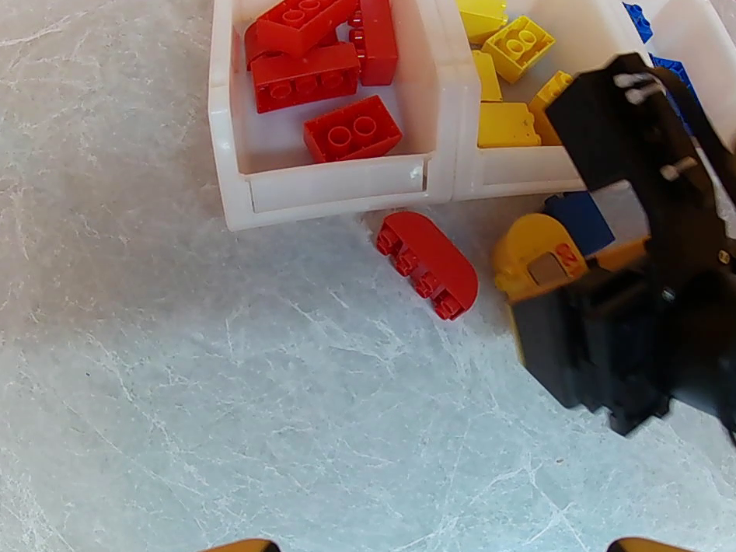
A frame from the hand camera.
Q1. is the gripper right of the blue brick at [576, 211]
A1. Nope

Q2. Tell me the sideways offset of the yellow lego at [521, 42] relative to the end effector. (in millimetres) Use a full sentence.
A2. Lining my fingers up with the yellow lego at [521, 42] takes a sideways move of 82 millimetres to the right.

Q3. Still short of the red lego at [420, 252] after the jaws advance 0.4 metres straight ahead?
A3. Nope

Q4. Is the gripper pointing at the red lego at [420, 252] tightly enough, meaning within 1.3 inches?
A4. Yep

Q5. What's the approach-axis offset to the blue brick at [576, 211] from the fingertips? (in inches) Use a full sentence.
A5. The fingertips would draw even with the blue brick at [576, 211] after a forward move of 9 inches.

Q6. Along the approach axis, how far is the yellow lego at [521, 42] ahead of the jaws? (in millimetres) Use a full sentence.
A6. Depth-wise, along the approach, the yellow lego at [521, 42] lies in front of the fingers by 308 millimetres.

